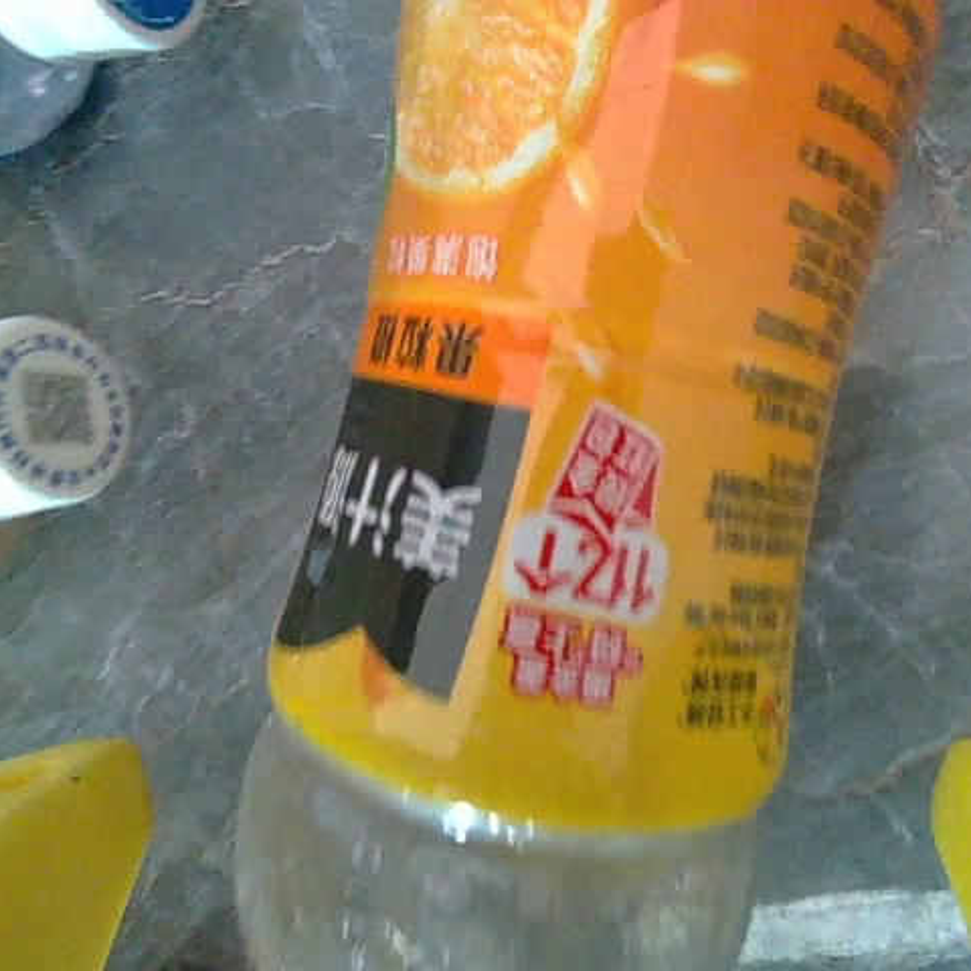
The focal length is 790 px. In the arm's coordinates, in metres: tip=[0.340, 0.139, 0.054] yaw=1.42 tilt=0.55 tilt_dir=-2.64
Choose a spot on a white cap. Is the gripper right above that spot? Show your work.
White cap: at (5, 415)
Spot straight below the gripper: (541, 776)
Error right in the picture ≈ -0.079 m
Error up in the picture ≈ 0.044 m
Picture right, in the arm's axes = (cos(yaw), sin(yaw)) = (cos(1.42), sin(1.42)) = (0.150, 0.989)
Picture up, in the arm's axes = (-sin(yaw), cos(yaw)) = (-0.989, 0.150)
Move = error right × picture right + error up × picture up = -0.079 × (0.150, 0.989) + 0.044 × (-0.989, 0.150) = (-0.055, -0.072) m
Target = tip + move = (0.340, 0.139) + (-0.055, -0.072) = (0.285, 0.067) m
Length of the move = √((-0.055)² + (-0.072)²) = 0.091 m
Lined up (within 0.02 m)? 0.091 ≥ 0.02, so no
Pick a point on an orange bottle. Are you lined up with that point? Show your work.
Orange bottle: at (589, 405)
Spot straight below the gripper: (541, 776)
Error right in the picture ≈ 0.012 m
Error up in the picture ≈ 0.042 m
Picture right, in the arm's axes = (cos(yaw), sin(yaw)) = (cos(1.42), sin(1.42)) = (0.150, 0.989)
Picture up, in the arm's axes = (-sin(yaw), cos(yaw)) = (-0.989, 0.150)
Move = error right × picture right + error up × picture up = 0.012 × (0.150, 0.989) + 0.042 × (-0.989, 0.150) = (-0.040, 0.018) m
Target = tip + move = (0.340, 0.139) + (-0.040, 0.018) = (0.300, 0.157) m
Length of the move = √((-0.040)² + 0.018²) = 0.044 m
Lined up (within 0.02 m)? 0.044 ≥ 0.02, so no
